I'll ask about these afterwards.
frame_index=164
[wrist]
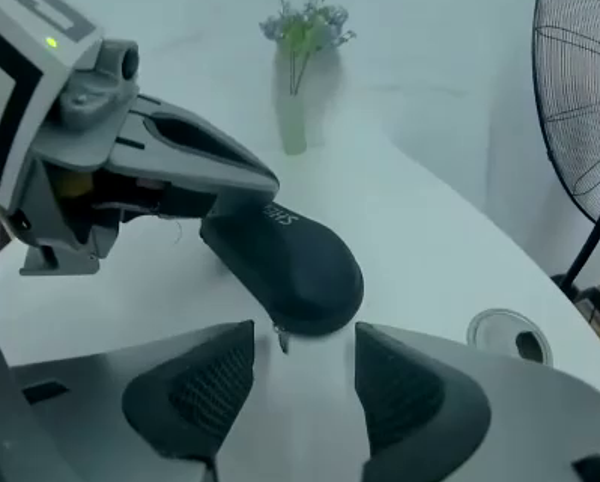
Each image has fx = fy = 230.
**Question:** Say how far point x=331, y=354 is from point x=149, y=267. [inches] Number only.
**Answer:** 8.1

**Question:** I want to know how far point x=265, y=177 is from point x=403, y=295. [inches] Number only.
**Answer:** 5.4

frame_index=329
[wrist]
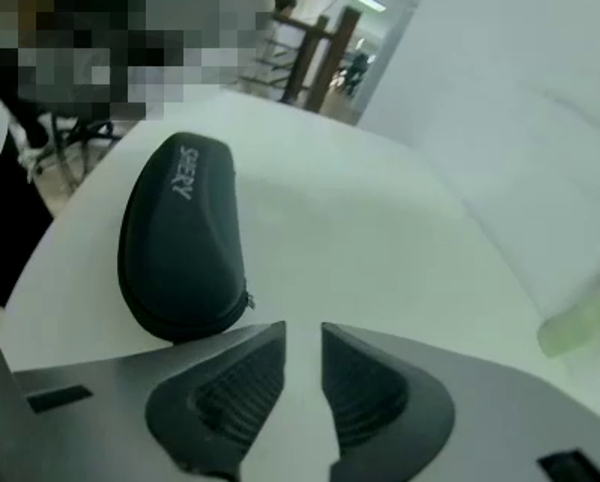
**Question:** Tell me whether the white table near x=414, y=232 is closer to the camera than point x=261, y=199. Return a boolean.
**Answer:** false

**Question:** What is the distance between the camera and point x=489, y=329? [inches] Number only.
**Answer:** 8.3

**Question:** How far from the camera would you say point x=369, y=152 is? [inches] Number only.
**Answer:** 16.8

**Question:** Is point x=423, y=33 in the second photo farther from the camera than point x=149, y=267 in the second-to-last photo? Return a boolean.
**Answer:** true

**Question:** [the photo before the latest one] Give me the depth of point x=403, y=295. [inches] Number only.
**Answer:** 6.7

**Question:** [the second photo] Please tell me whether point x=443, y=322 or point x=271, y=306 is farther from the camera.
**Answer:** point x=443, y=322

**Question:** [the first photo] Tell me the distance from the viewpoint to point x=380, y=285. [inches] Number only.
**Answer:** 7.2

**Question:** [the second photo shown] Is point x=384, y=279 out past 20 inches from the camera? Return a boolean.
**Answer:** false

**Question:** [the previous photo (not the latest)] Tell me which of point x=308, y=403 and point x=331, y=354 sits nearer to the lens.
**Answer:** point x=308, y=403

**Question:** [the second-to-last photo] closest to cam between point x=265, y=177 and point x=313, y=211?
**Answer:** point x=265, y=177

